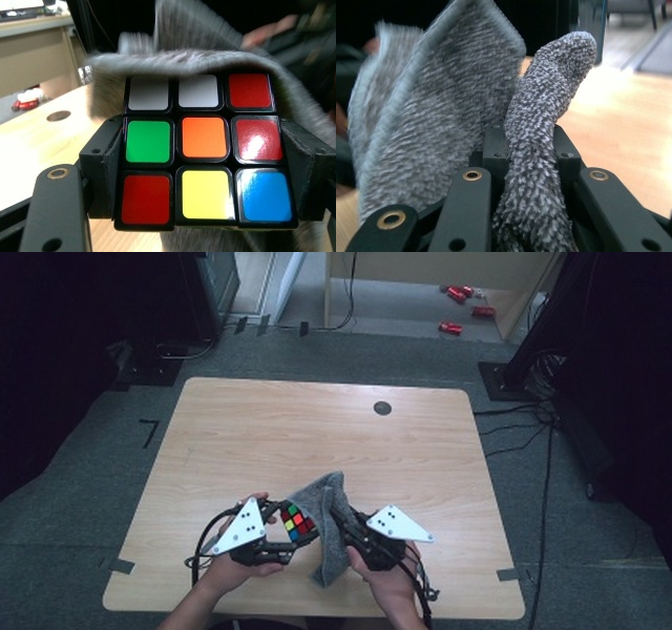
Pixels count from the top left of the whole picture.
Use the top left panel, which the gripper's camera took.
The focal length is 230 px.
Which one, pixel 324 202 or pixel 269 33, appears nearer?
pixel 324 202

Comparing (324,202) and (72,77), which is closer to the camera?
(324,202)

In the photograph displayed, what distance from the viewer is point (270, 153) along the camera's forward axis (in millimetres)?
85

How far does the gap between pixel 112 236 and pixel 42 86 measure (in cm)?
223.6

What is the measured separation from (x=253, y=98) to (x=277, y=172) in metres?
0.031

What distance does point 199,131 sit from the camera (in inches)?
3.52

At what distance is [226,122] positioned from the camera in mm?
91

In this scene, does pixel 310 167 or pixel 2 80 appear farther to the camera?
pixel 2 80

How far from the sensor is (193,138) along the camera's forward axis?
88 mm

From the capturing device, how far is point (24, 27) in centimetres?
149.5

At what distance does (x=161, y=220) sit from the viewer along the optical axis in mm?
79

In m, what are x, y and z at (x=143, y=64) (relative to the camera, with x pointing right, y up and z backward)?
(-0.010, 0.026, -0.096)

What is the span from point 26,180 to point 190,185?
1.039ft

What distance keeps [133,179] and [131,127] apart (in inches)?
0.80

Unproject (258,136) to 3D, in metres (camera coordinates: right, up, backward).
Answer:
(0.035, -0.004, -0.087)

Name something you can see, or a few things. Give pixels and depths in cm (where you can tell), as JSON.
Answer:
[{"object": "cloth", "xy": [197, 51]}, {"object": "scrambled colour cube", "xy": [205, 150], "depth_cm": 8.6}]

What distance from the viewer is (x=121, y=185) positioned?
0.277ft

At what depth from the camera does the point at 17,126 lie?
0.455 m
